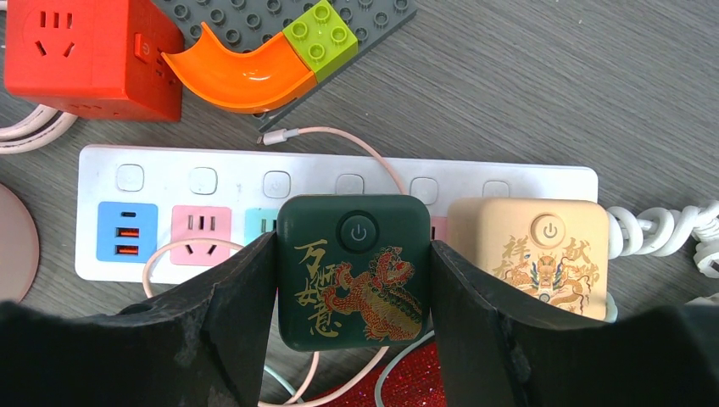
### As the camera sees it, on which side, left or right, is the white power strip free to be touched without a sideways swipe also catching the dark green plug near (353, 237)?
left

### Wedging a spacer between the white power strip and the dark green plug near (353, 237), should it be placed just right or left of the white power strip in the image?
right

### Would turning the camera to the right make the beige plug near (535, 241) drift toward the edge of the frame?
no

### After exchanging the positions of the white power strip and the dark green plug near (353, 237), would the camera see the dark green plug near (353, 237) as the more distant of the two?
yes

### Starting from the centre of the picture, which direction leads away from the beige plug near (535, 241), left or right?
left

